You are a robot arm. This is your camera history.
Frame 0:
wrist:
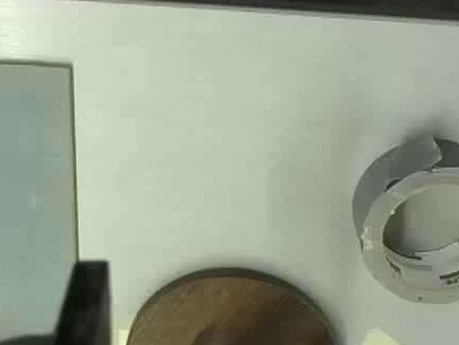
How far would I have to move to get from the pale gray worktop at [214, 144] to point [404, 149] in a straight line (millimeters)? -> 129
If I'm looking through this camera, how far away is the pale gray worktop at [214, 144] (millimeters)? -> 551
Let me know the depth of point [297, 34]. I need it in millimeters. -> 518
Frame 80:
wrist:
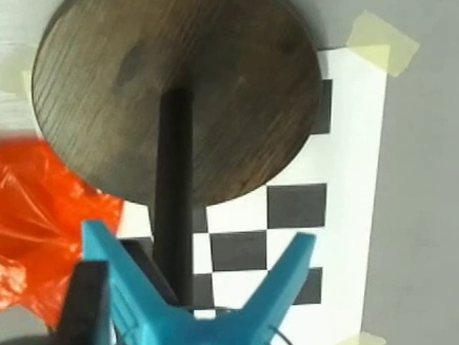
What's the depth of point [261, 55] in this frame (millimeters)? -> 436
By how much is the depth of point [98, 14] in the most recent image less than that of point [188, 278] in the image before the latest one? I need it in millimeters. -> 173
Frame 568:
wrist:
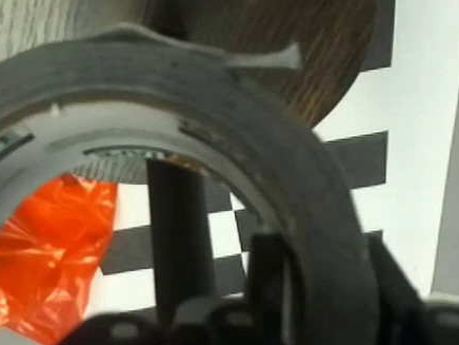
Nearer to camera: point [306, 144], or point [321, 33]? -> point [306, 144]
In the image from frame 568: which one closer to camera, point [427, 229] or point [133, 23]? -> point [133, 23]
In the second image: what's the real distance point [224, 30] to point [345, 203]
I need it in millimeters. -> 164
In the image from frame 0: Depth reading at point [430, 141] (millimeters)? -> 517
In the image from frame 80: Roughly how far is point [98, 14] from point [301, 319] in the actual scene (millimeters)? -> 299
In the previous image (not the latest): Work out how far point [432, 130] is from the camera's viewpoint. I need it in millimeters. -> 492
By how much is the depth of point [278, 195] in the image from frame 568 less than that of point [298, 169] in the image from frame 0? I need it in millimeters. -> 402
